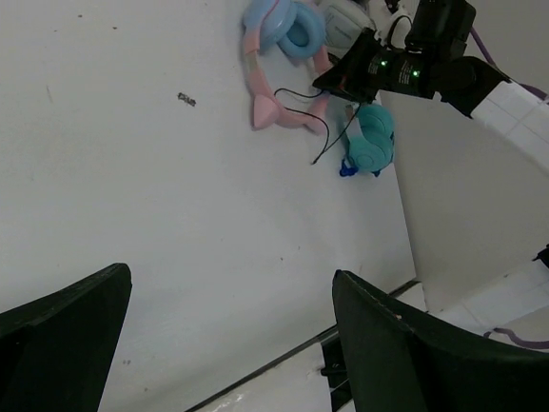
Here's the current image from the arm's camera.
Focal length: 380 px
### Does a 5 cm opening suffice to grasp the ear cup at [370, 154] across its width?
no

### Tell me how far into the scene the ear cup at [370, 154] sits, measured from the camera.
69.9 cm

